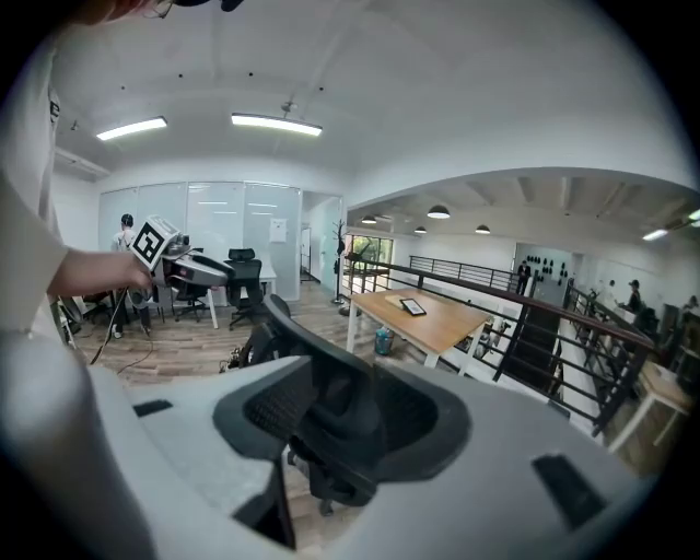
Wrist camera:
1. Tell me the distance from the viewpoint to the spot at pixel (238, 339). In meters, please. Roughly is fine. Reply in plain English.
Relative to the camera, the spot at pixel (238, 339) sits at a depth of 1.9 metres.
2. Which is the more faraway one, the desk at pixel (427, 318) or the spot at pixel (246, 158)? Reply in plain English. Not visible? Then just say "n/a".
Ranking the desk at pixel (427, 318) and the spot at pixel (246, 158) by depth, the farther comes out as the spot at pixel (246, 158).
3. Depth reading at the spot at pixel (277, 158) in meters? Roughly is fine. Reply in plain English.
The spot at pixel (277, 158) sits 2.7 metres from the camera.
